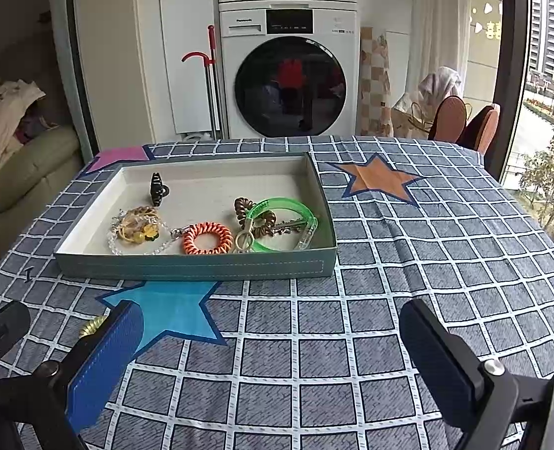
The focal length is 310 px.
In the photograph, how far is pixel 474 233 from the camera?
319 millimetres

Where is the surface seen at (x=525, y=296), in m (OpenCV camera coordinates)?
(0.261, 0.077, 0.234)

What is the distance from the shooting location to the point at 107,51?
2.767ft

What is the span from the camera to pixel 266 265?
266mm

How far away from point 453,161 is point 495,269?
0.279m

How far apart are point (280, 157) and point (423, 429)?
0.372m

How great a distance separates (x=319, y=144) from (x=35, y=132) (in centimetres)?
113.6

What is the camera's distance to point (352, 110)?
1315 mm

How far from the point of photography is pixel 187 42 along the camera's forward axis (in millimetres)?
1119

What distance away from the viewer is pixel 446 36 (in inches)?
34.34

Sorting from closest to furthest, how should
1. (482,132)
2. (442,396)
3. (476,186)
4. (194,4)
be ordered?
(442,396), (476,186), (482,132), (194,4)

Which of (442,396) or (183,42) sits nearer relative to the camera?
(442,396)

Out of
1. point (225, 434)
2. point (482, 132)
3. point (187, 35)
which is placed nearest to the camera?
point (225, 434)

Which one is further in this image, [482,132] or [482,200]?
[482,132]

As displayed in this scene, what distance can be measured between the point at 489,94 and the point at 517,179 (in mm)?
524

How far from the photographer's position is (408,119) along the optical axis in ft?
3.162

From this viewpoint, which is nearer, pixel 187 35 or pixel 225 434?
pixel 225 434

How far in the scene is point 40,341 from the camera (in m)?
0.206

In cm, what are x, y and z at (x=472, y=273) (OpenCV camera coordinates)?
(20.3, 5.2, 26.8)

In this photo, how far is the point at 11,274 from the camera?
276 millimetres

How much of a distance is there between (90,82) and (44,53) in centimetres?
51.1

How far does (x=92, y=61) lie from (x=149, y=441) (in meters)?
1.188

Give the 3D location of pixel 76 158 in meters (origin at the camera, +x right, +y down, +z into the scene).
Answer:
(-0.859, -0.279, 1.080)
